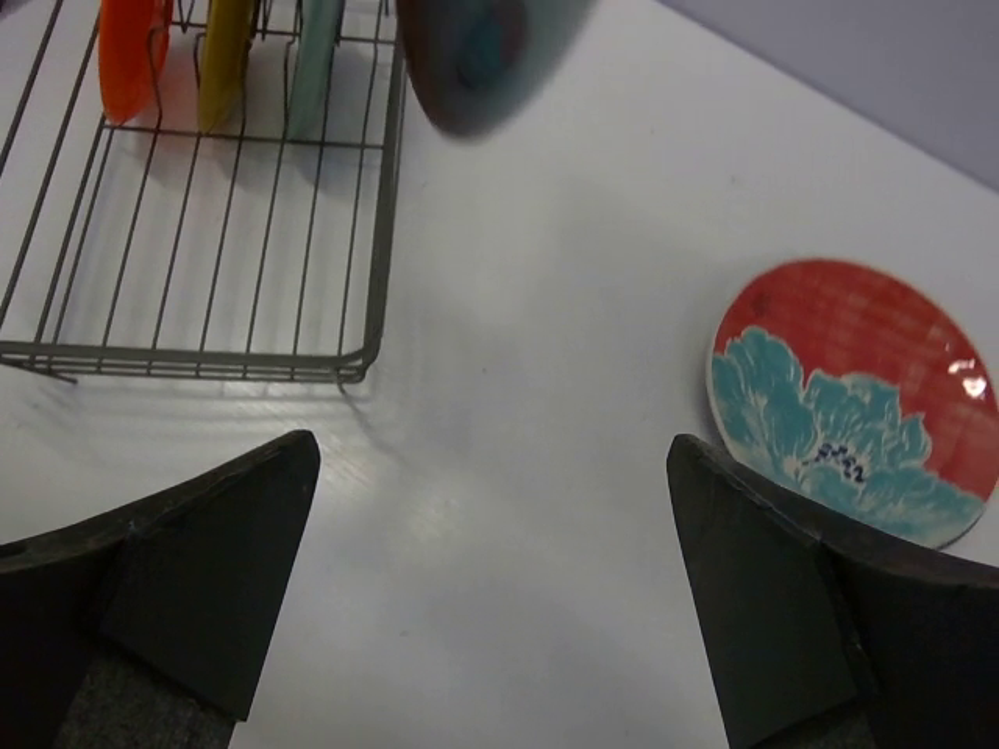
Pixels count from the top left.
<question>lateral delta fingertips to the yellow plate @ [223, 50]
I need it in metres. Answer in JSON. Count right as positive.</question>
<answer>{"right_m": -0.187}</answer>
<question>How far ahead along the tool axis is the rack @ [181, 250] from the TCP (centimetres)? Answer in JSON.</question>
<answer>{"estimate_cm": 27.3}</answer>
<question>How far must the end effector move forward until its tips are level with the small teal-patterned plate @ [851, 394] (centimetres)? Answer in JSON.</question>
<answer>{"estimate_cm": 19.1}</answer>
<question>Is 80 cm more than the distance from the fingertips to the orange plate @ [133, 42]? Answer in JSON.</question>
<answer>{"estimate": true}</answer>
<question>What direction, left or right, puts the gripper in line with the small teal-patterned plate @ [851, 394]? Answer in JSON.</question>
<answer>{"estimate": "right"}</answer>
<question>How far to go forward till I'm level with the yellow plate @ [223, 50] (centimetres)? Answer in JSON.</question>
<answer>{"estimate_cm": 33.4}</answer>
